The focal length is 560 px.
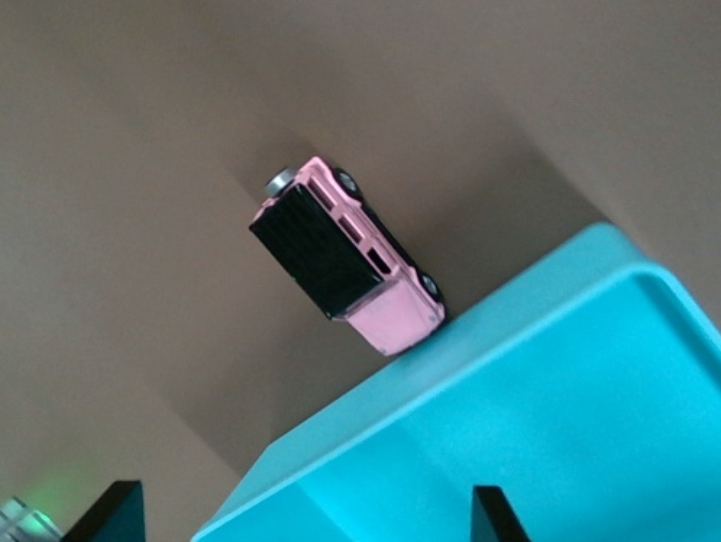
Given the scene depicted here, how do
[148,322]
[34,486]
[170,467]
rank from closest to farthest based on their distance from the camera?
[148,322]
[170,467]
[34,486]

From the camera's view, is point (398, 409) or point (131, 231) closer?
point (398, 409)

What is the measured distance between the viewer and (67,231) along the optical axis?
1.321 ft

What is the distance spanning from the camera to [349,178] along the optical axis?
341 mm

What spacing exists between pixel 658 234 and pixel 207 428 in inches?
13.60

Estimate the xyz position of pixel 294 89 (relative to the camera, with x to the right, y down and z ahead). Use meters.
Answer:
(-0.039, -0.106, 0.331)

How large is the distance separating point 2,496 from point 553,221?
22.31 inches

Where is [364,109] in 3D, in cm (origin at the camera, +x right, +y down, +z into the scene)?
(0.2, -9.3, 32.7)

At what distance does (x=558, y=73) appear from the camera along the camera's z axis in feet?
0.98

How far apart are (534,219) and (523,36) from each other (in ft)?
0.32

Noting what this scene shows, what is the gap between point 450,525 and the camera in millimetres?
415

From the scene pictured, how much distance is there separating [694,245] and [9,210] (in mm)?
456

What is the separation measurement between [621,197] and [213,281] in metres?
0.26

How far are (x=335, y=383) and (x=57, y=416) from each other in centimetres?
26.2

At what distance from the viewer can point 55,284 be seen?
423mm

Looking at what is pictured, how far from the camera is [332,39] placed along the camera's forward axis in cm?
31.7

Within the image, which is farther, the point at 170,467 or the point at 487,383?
the point at 170,467

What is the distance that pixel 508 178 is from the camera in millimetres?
322

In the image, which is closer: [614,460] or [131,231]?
[614,460]

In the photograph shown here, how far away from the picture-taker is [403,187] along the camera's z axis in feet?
1.11

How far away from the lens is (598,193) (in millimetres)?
314

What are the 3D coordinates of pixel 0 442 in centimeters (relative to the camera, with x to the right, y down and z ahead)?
(-33.5, 16.0, 50.4)

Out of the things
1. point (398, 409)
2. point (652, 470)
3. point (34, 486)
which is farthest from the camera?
point (34, 486)
